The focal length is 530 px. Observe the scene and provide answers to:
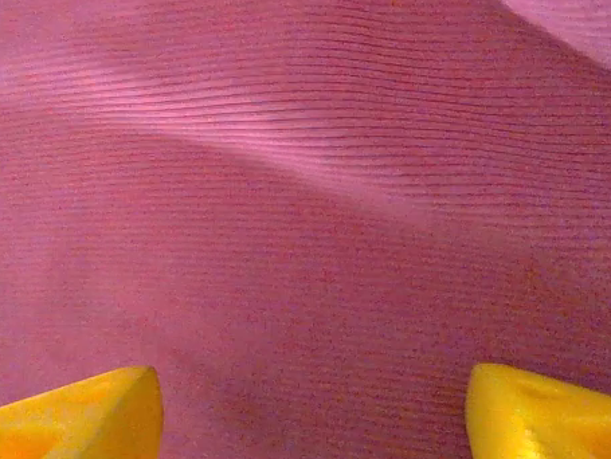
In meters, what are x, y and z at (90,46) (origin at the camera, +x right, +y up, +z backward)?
(-0.049, 0.042, -0.118)

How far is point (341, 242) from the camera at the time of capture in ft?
0.340

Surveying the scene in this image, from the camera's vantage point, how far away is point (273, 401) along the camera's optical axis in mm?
112

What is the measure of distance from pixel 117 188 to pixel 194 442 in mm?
60

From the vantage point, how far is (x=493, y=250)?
9.4 cm

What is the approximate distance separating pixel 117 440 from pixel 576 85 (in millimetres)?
91

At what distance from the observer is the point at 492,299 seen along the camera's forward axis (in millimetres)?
95

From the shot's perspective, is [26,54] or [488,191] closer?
[488,191]

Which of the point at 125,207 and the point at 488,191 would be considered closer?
the point at 488,191

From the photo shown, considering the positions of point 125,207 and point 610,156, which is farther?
point 125,207

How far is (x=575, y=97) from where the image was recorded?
0.087 meters

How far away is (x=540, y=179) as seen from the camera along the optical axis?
3.56 inches

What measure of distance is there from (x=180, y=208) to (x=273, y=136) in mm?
27

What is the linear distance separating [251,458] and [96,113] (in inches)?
3.32

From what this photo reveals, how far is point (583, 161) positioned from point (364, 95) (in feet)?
0.130

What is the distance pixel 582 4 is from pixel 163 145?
0.085 metres

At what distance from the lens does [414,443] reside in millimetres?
103

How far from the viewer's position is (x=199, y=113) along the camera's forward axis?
0.364 ft

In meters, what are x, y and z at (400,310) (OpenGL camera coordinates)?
(0.018, -0.015, -0.101)

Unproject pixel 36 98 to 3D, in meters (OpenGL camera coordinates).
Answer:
(-0.065, 0.032, -0.125)

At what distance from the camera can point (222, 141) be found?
0.360 feet
